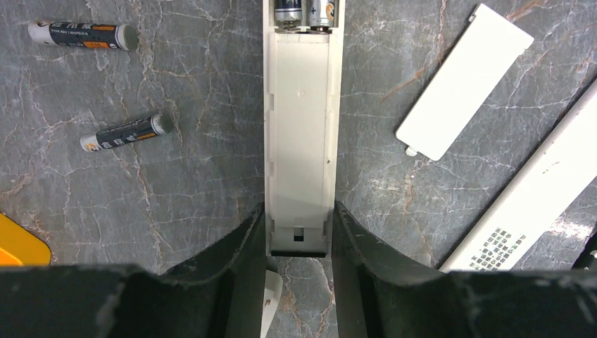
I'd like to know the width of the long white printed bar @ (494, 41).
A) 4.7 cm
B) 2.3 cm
B
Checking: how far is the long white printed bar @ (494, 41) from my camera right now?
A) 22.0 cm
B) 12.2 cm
B
